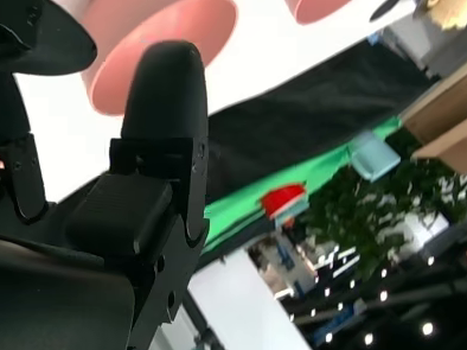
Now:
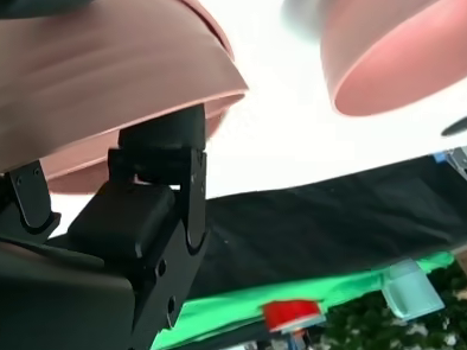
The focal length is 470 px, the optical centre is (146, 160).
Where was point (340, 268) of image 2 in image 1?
[314, 151]
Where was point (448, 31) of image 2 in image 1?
out of view
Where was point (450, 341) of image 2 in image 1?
[416, 201]
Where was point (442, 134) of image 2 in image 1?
[370, 20]
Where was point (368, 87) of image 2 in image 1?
[314, 0]
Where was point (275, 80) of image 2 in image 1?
[246, 10]
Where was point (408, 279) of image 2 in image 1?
[369, 146]
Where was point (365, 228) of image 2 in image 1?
[327, 113]
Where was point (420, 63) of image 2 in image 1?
out of view
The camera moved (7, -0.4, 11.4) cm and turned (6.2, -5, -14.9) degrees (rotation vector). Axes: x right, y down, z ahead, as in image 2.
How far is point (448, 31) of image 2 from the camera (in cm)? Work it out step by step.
Same point in image 1: out of view, so can't triangulate
Depth ≈ 28.3 cm
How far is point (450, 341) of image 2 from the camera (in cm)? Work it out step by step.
Same point in image 1: (416, 201)
Lens distortion: too large to triangulate
Depth ≈ 361.7 cm
